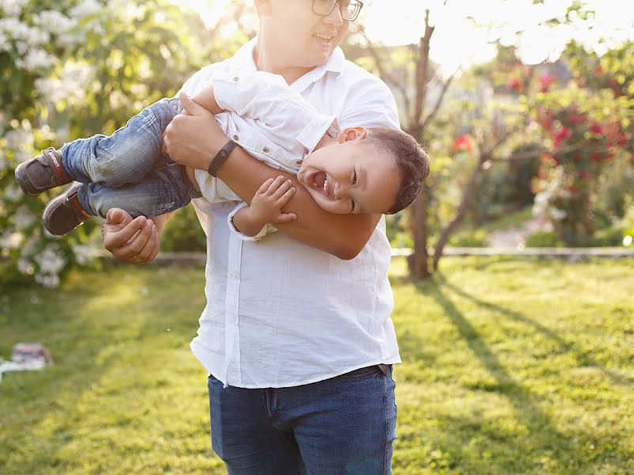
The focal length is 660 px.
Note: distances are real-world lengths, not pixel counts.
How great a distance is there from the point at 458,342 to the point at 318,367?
2966 millimetres

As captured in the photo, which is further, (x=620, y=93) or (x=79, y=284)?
(x=620, y=93)

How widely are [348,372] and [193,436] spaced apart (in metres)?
2.02

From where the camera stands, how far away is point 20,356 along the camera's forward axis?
13.9ft

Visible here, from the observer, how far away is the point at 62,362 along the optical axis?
4.26m

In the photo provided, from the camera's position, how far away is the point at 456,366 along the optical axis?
390 centimetres

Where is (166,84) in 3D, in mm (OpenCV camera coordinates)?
(-1421, -1444, 6238)

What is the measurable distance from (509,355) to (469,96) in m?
7.58

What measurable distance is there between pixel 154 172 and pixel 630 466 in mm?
2282

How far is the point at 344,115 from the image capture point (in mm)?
1489

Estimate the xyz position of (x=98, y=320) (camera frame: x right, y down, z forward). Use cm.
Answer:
(-168, 64, 512)

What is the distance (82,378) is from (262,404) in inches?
109

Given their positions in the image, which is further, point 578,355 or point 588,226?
point 588,226

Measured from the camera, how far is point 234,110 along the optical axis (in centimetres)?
147

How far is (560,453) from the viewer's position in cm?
286

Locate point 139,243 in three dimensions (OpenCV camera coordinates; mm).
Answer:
(-390, 13, 1460)

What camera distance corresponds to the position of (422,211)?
5885 millimetres

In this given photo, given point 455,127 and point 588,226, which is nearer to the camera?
point 588,226

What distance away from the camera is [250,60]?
5.33 feet

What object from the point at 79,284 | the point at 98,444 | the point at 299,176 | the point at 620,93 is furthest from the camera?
the point at 620,93

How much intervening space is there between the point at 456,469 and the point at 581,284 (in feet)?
9.44

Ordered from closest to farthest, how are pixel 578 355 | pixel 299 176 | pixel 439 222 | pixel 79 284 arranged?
pixel 299 176
pixel 578 355
pixel 79 284
pixel 439 222

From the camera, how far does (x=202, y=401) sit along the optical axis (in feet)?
11.8
